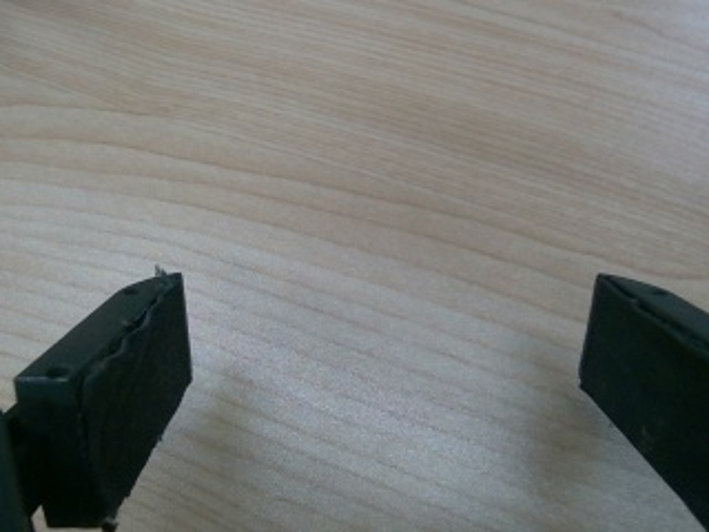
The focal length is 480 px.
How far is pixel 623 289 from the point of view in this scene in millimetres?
81

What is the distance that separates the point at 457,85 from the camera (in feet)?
0.498

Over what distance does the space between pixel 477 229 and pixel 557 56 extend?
2.87 inches

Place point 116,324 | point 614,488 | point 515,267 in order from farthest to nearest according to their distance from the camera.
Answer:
point 515,267 → point 614,488 → point 116,324

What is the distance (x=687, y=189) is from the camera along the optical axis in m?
0.132

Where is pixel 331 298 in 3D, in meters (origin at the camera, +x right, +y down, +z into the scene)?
(-0.006, 0.008, 0.120)

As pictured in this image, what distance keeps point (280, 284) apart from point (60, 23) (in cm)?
13.9

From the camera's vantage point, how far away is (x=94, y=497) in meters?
0.061

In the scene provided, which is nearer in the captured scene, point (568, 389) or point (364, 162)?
point (568, 389)

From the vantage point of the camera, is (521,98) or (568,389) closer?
(568,389)

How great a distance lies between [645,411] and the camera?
76mm

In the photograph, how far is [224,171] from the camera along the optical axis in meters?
0.139

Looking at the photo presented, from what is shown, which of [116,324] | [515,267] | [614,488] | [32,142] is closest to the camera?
[116,324]

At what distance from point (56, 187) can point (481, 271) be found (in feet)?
0.403

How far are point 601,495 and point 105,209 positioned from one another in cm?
14.1

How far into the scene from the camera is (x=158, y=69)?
0.524ft

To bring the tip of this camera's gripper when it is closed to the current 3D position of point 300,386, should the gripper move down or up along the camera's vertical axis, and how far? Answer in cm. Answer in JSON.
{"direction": "down", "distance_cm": 2.1}

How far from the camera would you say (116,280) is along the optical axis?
0.124 meters

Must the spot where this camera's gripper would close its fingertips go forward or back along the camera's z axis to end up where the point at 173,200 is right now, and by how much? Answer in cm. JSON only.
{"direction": "forward", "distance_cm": 2.2}

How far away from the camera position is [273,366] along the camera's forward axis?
11.2 centimetres

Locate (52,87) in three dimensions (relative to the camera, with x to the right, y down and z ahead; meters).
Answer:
(-0.101, -0.060, 0.158)

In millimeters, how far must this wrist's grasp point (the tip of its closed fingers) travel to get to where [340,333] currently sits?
14

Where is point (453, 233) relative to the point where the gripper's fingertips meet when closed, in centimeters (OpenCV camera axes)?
(1.9, -1.5, 1.5)

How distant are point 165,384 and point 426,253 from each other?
0.233 feet

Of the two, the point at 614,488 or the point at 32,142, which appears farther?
the point at 32,142

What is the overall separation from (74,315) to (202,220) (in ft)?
0.132

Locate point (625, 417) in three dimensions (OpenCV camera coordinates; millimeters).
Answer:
(45, 25, 81)
